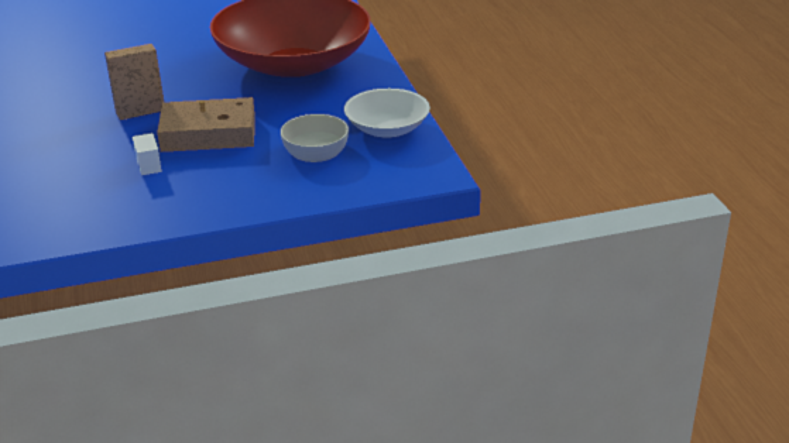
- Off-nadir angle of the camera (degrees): 57
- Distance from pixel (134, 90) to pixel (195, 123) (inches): 3.3
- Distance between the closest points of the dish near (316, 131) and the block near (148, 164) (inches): 4.3
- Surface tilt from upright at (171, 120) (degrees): 90
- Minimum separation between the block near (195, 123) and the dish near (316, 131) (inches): 1.1
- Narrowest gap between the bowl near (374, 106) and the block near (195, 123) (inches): 3.4
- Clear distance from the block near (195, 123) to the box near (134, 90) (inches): 0.8
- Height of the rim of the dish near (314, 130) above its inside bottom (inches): 0.6
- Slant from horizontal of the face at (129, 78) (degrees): 90
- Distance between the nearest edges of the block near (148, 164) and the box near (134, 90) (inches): 3.2
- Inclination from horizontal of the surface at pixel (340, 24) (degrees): 43
